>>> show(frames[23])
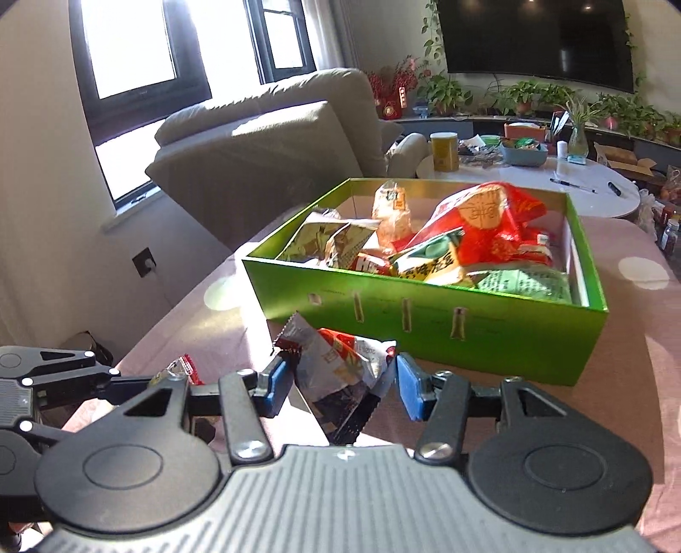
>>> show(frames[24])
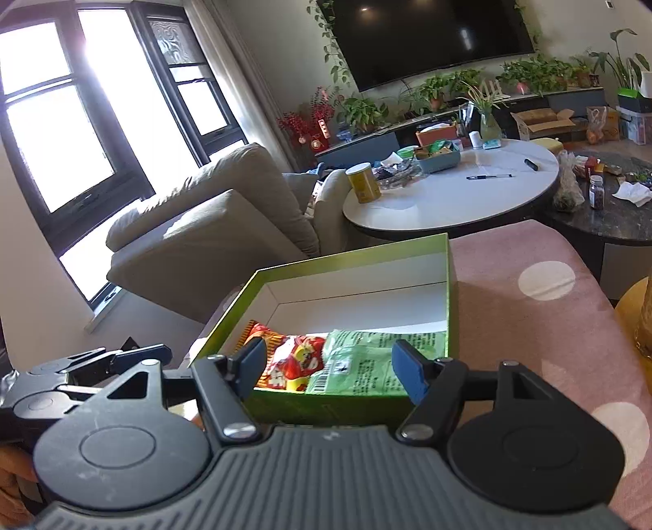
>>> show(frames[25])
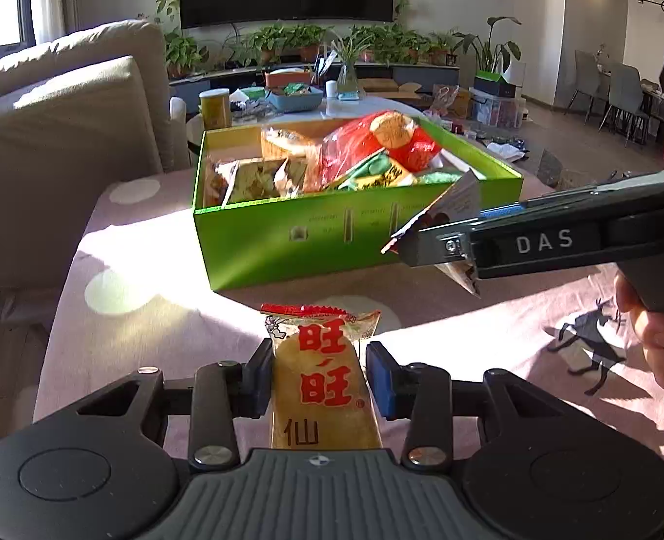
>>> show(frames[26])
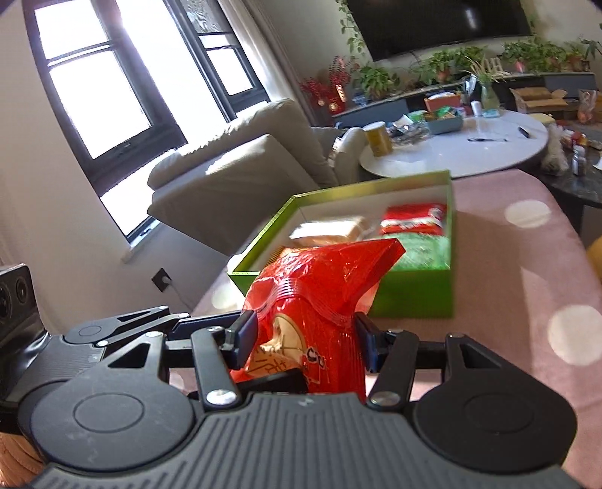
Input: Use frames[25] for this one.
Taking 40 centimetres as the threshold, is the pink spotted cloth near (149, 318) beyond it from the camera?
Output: Nope
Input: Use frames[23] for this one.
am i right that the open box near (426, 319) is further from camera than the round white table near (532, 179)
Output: Nope
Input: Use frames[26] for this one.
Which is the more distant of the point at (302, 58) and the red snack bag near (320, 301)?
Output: point at (302, 58)
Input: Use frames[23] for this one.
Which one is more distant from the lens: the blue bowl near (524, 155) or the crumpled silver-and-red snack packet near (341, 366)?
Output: blue bowl
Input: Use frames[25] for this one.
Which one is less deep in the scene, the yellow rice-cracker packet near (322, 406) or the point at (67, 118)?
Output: yellow rice-cracker packet near (322, 406)
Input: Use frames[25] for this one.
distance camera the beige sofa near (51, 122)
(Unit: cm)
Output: 37.8
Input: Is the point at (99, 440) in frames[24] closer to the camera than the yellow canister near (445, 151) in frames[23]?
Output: Yep
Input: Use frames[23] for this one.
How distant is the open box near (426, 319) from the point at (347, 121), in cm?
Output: 52.1
